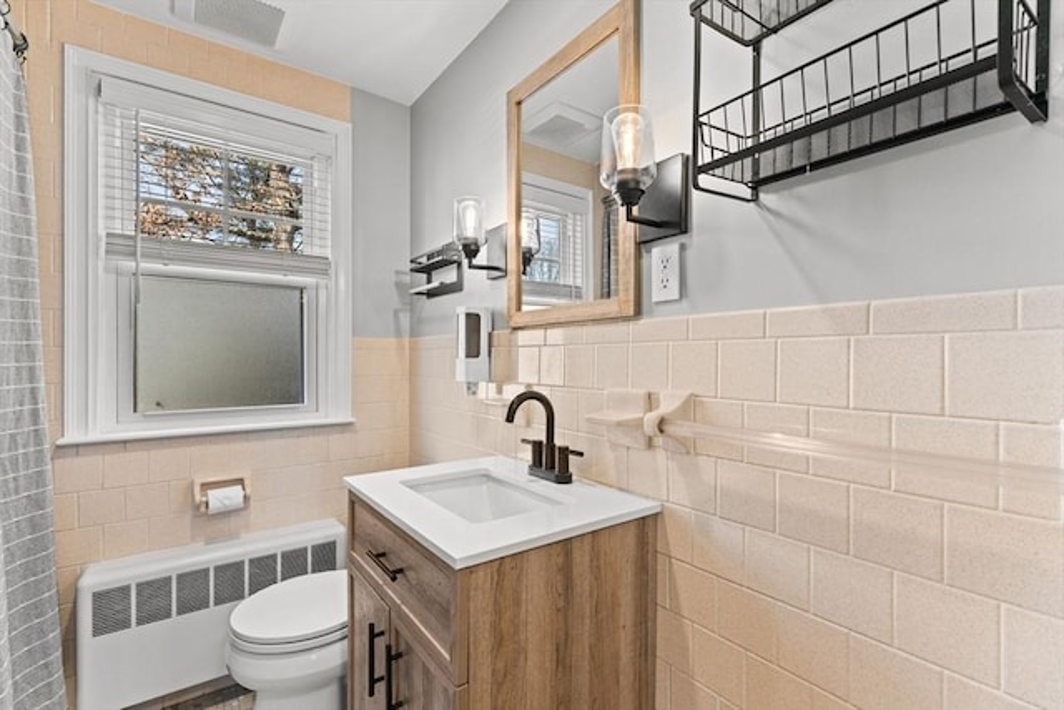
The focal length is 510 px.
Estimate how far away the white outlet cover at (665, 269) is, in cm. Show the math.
Endpoints: (666, 244), (665, 302)
Physical span ≈ 13.7 cm
Span in the image = √((666 - 665)² + (302 - 244)²) = 58 px
Distance = focal length × physical span / span in the image = 510 × 13.7 / 58 = 120.5 cm
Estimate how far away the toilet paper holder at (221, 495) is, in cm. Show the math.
Endpoints: (193, 497), (250, 492)
Physical span ≈ 22.5 cm
Span in the image = √((250 - 193)² + (497 - 492)²) = 57 px
Distance = focal length × physical span / span in the image = 510 × 22.5 / 57 = 201.3 cm
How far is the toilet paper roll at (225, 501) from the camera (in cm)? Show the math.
Endpoints: (205, 502), (245, 496)
Physical span ≈ 15.7 cm
Span in the image = √((245 - 205)² + (502 - 496)²) = 40 px
Distance = focal length × physical span / span in the image = 510 × 15.7 / 40 = 200.2 cm
